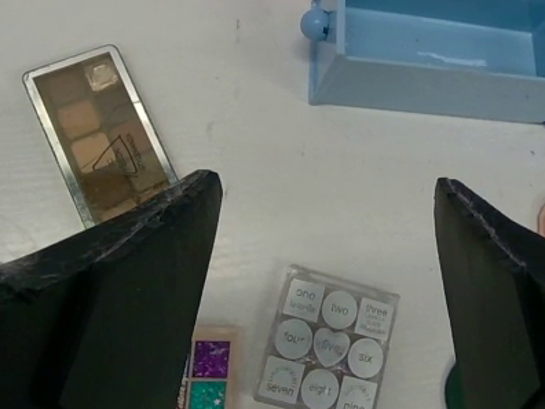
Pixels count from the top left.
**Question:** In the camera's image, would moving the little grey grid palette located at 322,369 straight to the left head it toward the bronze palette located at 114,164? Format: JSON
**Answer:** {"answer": "yes"}

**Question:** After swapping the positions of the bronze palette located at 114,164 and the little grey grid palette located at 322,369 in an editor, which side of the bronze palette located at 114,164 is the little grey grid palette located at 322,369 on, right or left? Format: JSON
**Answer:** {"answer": "left"}

